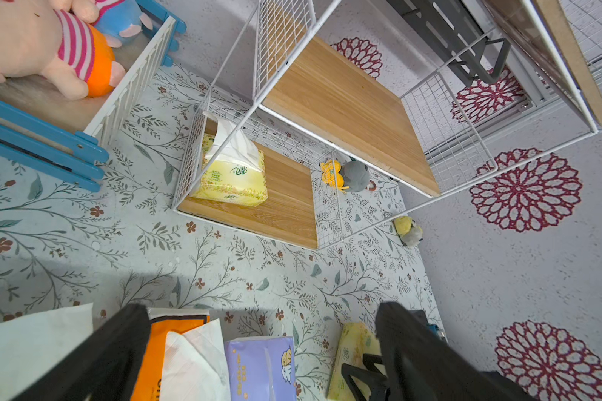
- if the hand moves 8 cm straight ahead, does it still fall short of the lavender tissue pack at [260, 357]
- Yes.
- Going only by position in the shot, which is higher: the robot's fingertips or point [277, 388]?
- The robot's fingertips.
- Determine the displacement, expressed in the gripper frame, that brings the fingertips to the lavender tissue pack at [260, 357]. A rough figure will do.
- 0.01 m to the left, 0.23 m down, 0.11 m forward.
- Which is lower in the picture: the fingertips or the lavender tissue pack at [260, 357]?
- The lavender tissue pack at [260, 357].
